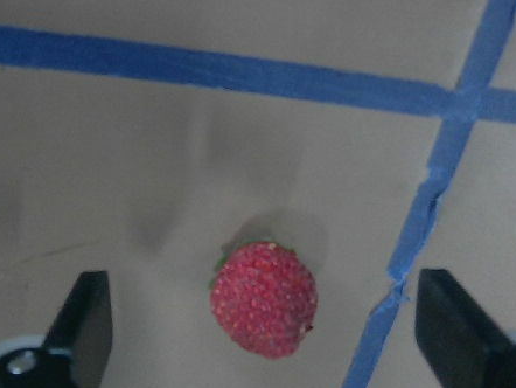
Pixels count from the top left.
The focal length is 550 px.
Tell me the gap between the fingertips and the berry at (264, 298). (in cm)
Approx. 1.1 cm.
